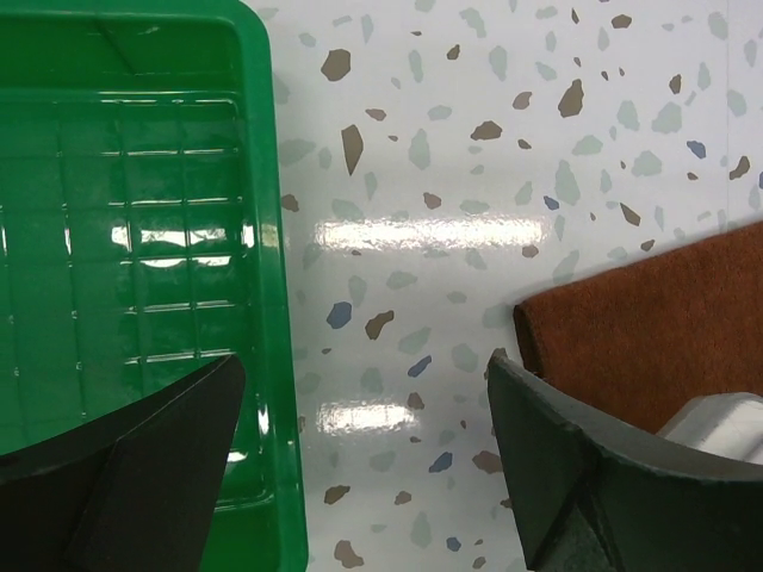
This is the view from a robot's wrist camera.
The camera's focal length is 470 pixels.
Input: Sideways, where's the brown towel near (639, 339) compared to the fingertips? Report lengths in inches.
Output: Right 6.3 in
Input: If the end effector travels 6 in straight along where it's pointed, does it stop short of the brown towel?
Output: Nope
